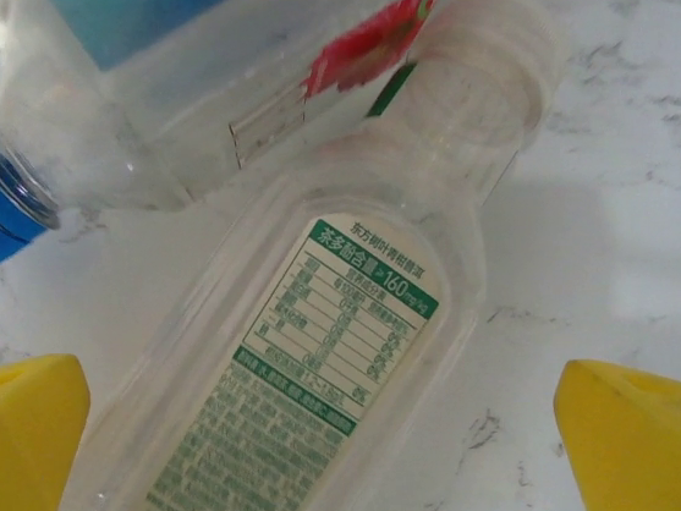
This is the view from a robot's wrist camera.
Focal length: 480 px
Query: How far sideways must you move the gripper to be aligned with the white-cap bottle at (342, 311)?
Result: right 0.4 cm
